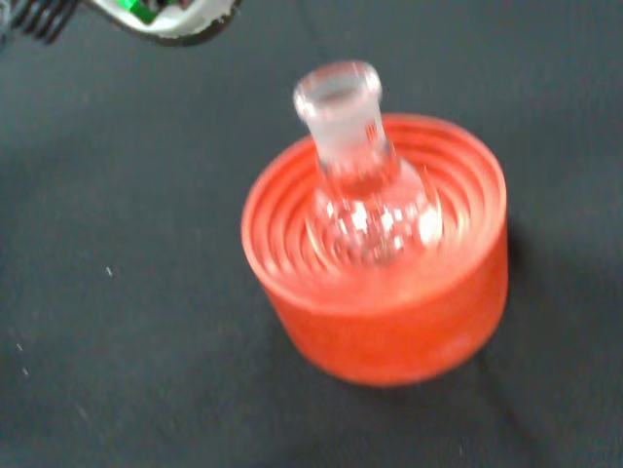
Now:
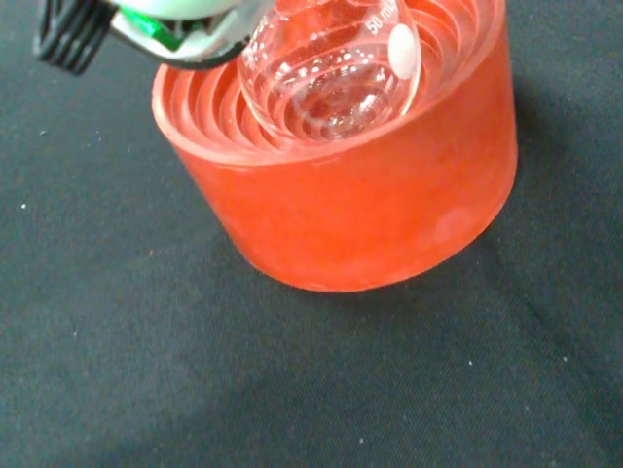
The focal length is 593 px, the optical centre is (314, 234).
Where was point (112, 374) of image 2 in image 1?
[193, 430]
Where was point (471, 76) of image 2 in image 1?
[477, 262]
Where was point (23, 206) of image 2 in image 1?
[110, 270]
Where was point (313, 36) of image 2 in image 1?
[364, 204]
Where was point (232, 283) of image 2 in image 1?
[284, 364]
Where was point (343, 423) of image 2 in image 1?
out of view
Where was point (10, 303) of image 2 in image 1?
[106, 358]
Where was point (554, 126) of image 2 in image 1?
[536, 263]
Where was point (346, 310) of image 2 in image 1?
[372, 399]
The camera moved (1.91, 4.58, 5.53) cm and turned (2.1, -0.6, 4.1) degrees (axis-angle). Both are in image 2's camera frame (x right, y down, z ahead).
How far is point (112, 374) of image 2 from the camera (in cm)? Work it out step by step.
Same point in image 1: (193, 430)
Lens distortion: small
Without the rotation = (193, 430) rotated by (-2.1, 0.6, -4.1) degrees = (213, 462)
Shift in x = 213 - 112 = 101 px
Pixels from centre = 213 - 314 = -101 px
Depth = (focal length · move right - pixels from centre · move ahead) / shift = (593 · 1.91 - (-101) · 5.53) / 101 = (1132.63 - (-558.53)) / 101 = 1691.16 / 101 = 16.7 cm
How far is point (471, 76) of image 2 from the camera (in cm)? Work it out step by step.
Same point in image 1: (477, 262)
Lens distortion: small
Without the rotation = (477, 262) rotated by (-2.1, 0.6, -4.1) degrees = (486, 272)
Shift in y = 272 - 76 = 196 px
Pixels from centre = 272 - 234 = 38 px
Depth = (focal length · move down - pixels from centre · move ahead) / shift = (593 · 4.58 - 38 · 5.53) / 196 = (2715.94 - 210.14) / 196 = 2505.8 / 196 = 12.8 cm
